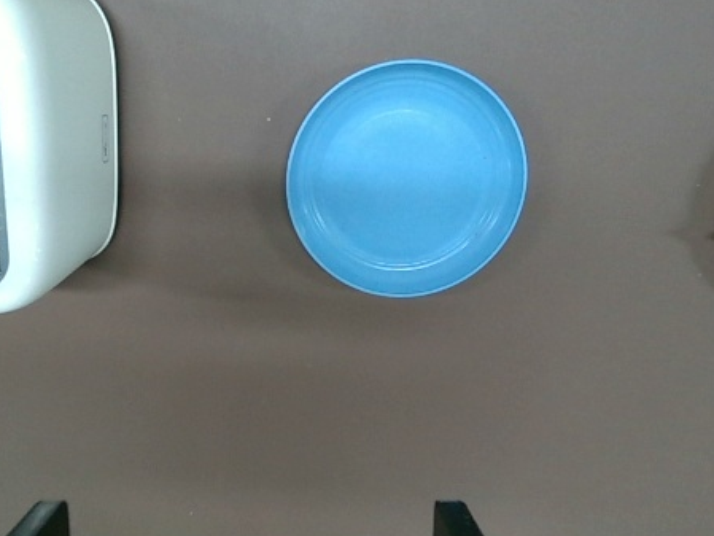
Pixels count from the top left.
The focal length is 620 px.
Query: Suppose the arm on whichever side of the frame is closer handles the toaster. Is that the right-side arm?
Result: no
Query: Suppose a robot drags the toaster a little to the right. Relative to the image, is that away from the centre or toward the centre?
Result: toward the centre
